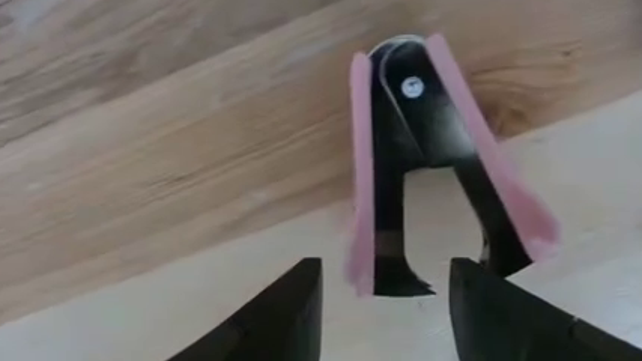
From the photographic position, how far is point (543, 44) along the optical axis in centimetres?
10.4

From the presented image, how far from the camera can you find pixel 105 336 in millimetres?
145

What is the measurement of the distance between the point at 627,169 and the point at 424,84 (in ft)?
0.196

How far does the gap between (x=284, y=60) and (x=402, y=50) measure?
1.05 inches

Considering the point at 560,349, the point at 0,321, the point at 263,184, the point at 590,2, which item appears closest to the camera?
the point at 560,349

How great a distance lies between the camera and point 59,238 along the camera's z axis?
13.1cm

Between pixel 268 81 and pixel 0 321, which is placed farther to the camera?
pixel 0 321

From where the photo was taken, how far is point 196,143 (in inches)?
4.63

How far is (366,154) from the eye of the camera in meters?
0.103

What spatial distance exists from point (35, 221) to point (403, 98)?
0.326 ft

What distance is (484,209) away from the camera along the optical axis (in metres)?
0.102

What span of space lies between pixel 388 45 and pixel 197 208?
0.062m

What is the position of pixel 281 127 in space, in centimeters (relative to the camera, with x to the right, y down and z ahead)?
(-0.9, -1.2, 11.5)

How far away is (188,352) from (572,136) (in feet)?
0.317

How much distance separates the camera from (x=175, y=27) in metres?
0.107

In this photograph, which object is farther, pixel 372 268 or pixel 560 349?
pixel 372 268

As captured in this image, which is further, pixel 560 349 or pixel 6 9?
pixel 6 9

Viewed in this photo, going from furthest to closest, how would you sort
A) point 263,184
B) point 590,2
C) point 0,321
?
point 0,321, point 263,184, point 590,2

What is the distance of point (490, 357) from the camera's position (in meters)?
0.081

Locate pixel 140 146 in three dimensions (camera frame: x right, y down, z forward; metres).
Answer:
(-0.043, -0.008, 0.119)

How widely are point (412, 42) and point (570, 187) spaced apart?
57 mm

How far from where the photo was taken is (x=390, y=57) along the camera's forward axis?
3.84 inches

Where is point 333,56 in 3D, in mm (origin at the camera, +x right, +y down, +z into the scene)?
(3, -27, 107)
